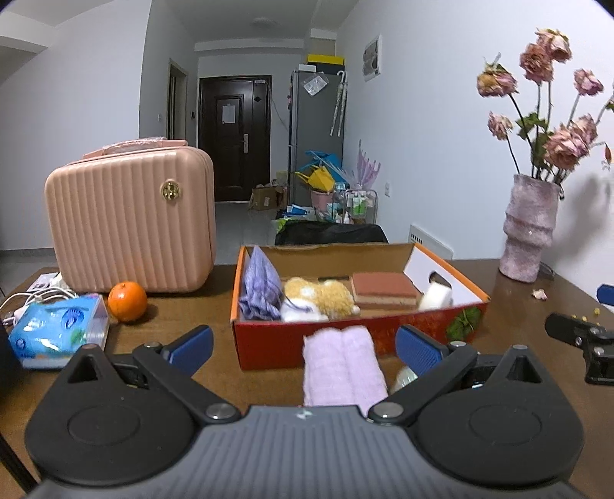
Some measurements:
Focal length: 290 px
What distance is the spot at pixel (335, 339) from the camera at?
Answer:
20.6 centimeters.
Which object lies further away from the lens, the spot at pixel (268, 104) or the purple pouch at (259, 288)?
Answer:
The spot at pixel (268, 104).
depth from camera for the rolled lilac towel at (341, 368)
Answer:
18.5 centimeters.
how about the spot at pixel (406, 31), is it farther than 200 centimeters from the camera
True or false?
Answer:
False.
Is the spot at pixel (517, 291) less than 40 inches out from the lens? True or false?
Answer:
True.
